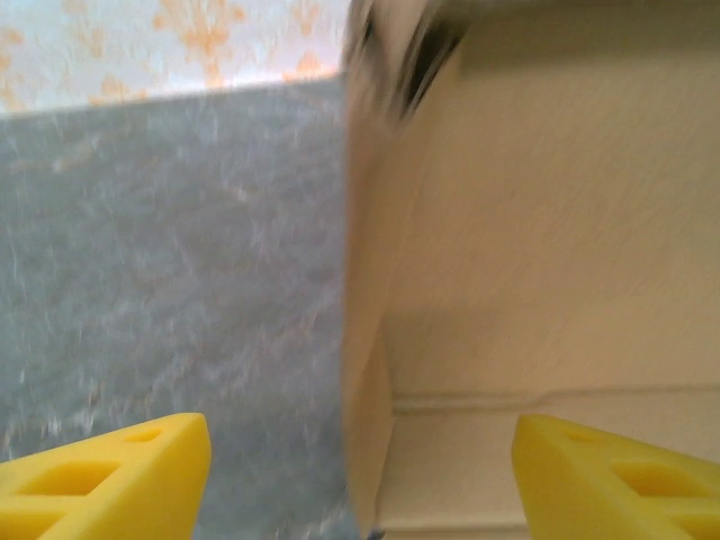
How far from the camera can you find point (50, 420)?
188mm

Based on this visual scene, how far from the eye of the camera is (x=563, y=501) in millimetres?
73

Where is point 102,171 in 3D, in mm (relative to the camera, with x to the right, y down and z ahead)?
(-153, -60, 267)

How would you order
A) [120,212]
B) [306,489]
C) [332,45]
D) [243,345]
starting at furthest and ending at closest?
[332,45], [120,212], [243,345], [306,489]

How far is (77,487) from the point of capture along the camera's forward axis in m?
0.073

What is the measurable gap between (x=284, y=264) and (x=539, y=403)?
0.454 ft

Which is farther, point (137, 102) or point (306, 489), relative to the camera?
point (137, 102)

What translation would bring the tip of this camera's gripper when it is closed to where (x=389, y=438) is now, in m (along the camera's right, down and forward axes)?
(0.014, 0.035, 0.091)

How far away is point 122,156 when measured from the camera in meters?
0.274

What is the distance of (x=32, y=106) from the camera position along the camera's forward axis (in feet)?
1.022

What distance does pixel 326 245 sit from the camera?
0.785 feet

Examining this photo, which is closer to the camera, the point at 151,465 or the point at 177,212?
the point at 151,465

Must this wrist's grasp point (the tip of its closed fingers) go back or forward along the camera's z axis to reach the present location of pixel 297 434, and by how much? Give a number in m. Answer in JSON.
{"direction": "forward", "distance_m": 0.093}

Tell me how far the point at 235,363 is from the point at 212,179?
0.119 meters

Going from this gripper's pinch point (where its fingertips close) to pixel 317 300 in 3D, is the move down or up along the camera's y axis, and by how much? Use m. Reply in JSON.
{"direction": "up", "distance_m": 0.020}

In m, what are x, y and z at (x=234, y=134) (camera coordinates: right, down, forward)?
(-0.078, -0.089, 0.286)

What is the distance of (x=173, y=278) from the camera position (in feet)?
0.744

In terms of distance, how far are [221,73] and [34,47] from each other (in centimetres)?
11.7

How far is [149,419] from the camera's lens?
18.9cm

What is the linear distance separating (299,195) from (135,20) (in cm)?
16.6

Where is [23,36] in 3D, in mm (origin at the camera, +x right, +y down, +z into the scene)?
(-211, -149, 280)

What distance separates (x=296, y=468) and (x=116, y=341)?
104mm

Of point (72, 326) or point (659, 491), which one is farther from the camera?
point (72, 326)

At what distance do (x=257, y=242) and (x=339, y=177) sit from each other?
6.6cm

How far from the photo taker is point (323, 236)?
0.794 ft

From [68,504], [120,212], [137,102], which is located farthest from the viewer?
[137,102]

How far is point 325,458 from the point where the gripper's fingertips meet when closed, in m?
0.099
